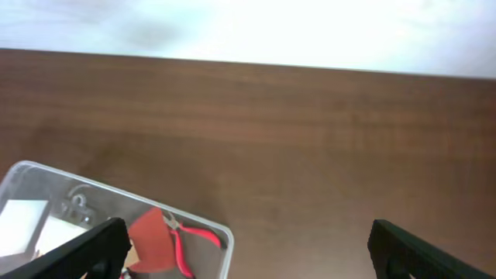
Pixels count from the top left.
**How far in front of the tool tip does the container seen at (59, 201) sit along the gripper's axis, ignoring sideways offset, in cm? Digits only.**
24.9

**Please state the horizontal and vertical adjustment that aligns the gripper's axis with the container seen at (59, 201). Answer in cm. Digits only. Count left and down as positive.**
[30.3, 18.9]

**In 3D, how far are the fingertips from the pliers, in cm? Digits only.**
34.9

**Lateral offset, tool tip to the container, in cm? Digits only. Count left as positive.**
30.3

